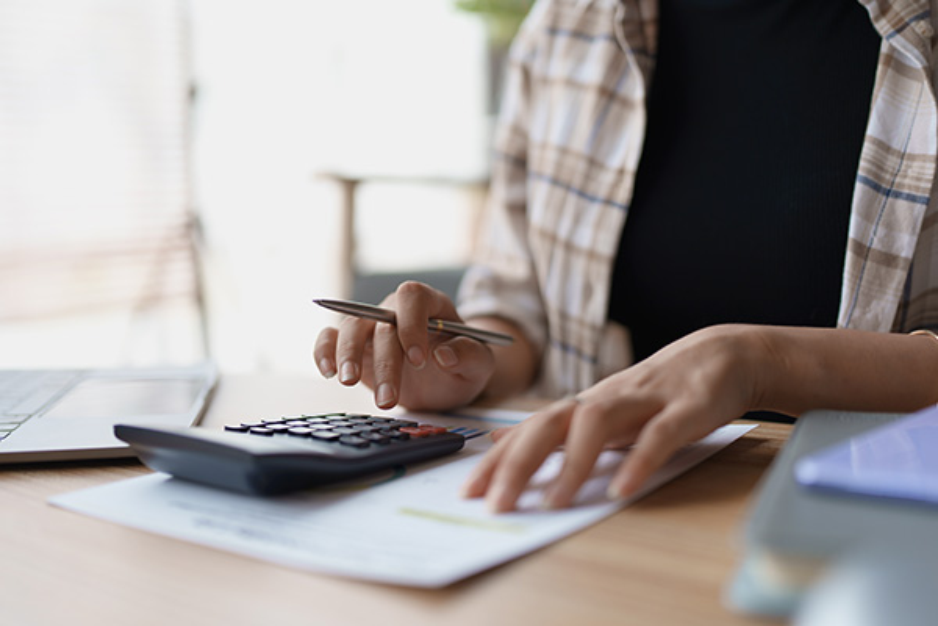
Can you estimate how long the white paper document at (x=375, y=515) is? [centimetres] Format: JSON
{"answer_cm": 29.0}
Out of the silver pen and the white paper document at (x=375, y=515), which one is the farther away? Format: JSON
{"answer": "silver pen"}
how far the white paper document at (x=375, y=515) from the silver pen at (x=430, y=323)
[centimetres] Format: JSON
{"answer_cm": 25.7}
